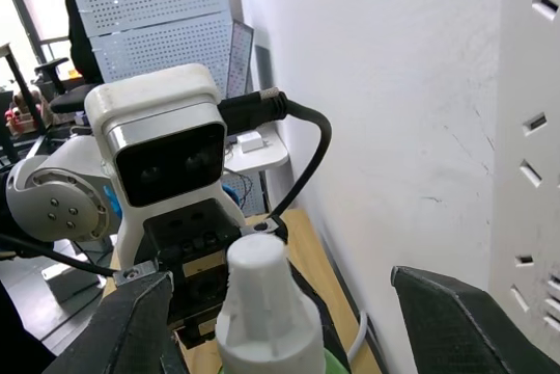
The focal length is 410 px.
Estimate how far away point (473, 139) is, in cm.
18.7
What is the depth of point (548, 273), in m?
0.116
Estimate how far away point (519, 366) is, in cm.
6.3
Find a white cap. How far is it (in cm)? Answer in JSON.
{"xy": [269, 337], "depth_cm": 10.0}
